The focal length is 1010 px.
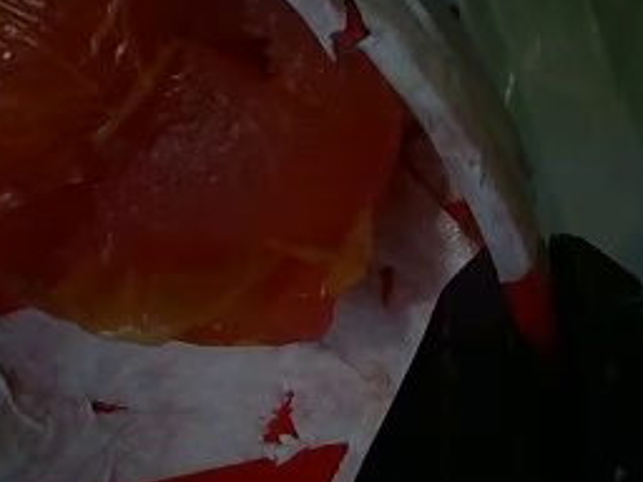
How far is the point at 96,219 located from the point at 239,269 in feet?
0.067

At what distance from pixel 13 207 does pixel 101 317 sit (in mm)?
19

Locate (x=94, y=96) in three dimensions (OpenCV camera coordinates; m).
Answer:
(-0.028, -0.018, 0.127)

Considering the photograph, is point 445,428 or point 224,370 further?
point 224,370

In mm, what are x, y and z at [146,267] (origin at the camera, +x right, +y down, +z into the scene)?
(-23, 3, 138)

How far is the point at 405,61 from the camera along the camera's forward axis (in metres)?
0.079

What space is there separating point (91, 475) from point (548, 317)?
0.339ft

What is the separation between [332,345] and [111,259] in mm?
34

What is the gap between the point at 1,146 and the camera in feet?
0.430

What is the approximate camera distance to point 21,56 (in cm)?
12.4

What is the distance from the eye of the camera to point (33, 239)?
0.140 metres

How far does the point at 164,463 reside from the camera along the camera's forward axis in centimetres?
16.5

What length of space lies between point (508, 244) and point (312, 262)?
0.053 meters

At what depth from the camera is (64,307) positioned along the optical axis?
0.143 metres

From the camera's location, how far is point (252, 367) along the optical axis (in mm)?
156

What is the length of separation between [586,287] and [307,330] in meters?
0.068

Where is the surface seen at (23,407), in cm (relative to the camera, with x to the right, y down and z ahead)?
(-4.6, 2.6, 16.8)

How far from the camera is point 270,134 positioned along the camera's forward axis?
0.412 ft

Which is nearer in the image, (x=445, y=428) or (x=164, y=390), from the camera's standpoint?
(x=445, y=428)

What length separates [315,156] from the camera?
0.411 ft
